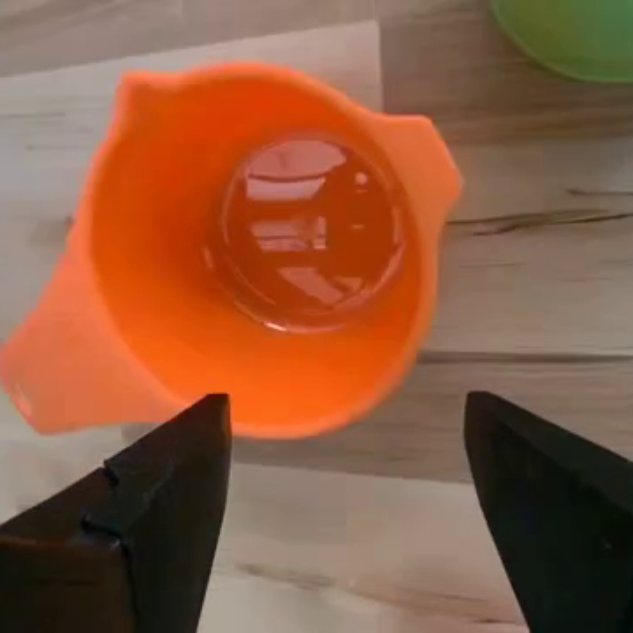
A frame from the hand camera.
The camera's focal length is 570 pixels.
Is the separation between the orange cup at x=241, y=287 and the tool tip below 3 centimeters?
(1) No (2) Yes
(1) No
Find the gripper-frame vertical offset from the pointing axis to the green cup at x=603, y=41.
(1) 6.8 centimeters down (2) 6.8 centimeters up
(2) 6.8 centimeters up
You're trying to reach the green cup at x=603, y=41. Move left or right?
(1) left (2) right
(2) right
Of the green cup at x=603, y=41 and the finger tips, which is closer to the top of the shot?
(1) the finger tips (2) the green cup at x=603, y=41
(2) the green cup at x=603, y=41
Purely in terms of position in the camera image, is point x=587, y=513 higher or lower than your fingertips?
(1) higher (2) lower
(2) lower
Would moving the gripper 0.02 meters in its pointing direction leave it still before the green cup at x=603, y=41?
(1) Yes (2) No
(1) Yes
